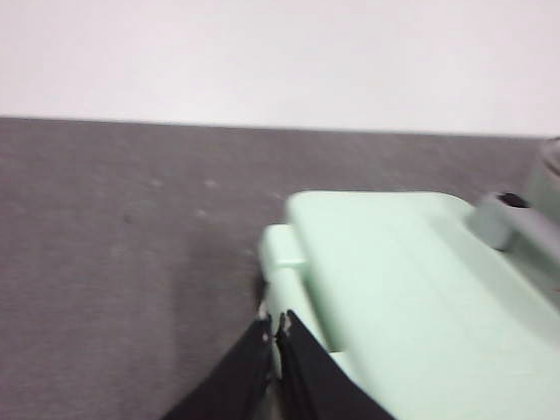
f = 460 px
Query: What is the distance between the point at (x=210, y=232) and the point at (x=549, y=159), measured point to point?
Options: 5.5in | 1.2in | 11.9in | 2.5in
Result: 11.9in
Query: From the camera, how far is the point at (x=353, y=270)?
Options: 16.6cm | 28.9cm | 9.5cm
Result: 28.9cm
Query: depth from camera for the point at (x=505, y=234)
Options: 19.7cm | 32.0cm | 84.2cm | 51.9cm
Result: 32.0cm
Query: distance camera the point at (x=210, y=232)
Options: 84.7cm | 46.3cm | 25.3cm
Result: 46.3cm
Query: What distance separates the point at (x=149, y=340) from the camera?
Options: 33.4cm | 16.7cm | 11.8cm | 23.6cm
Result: 33.4cm
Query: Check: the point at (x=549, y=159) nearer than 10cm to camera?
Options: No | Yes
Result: No
